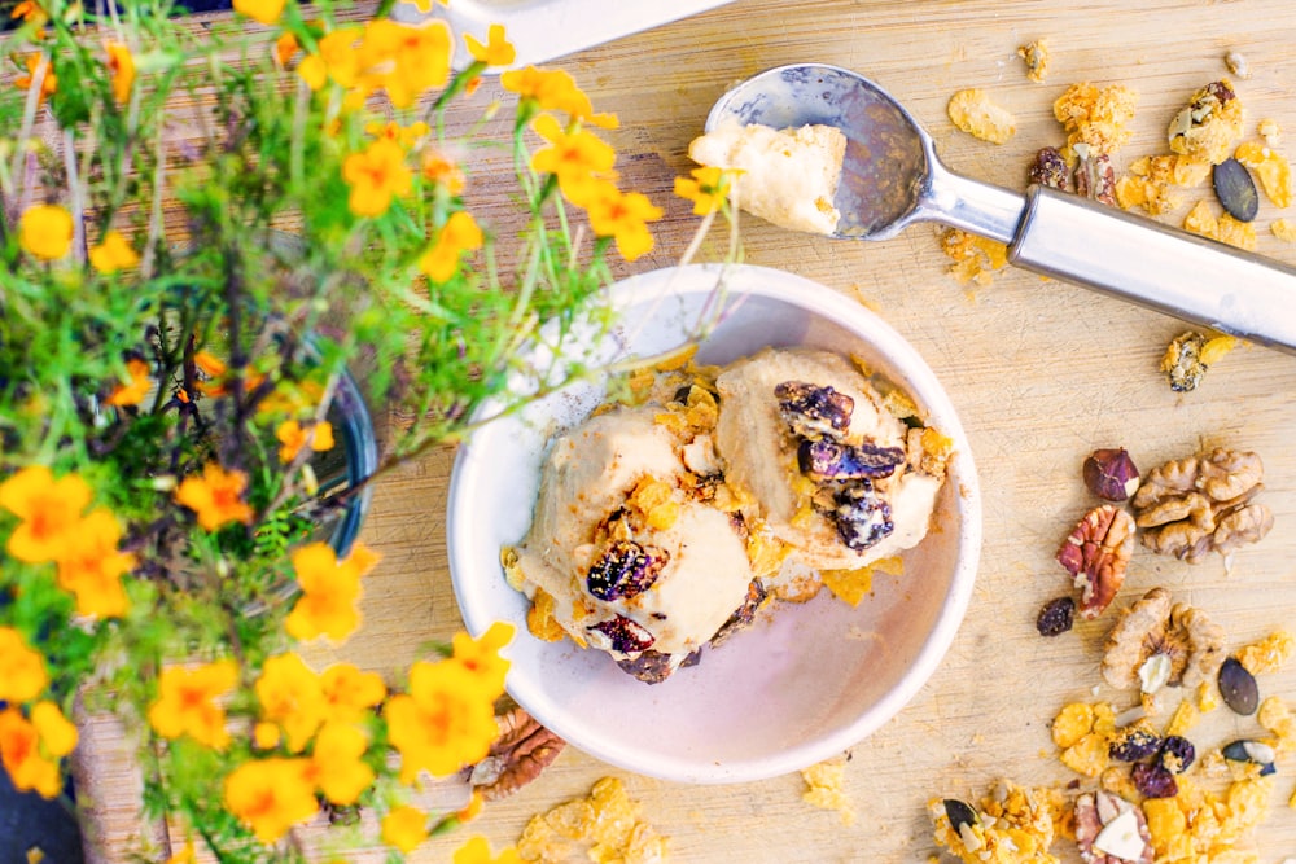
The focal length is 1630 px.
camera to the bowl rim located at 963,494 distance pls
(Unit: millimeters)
~373 millimeters
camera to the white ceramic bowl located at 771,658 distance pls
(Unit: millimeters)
~403 millimeters
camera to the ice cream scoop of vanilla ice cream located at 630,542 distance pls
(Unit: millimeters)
~357 millimeters
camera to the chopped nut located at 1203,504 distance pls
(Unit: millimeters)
~405 millimeters
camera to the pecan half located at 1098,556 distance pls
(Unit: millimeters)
~408 millimeters
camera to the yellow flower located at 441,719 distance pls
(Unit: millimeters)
~275 millimeters
